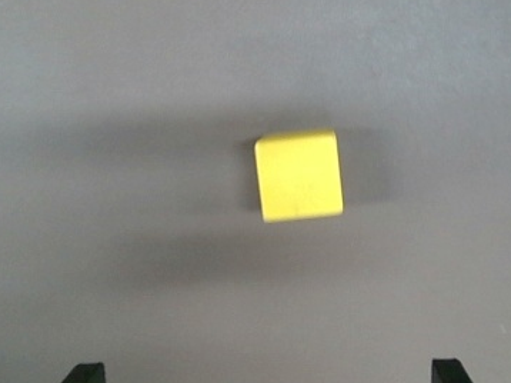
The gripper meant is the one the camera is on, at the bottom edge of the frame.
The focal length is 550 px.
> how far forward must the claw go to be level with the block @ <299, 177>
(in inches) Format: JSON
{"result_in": 7.0}
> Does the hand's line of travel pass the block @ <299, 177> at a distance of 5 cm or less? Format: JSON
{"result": true}
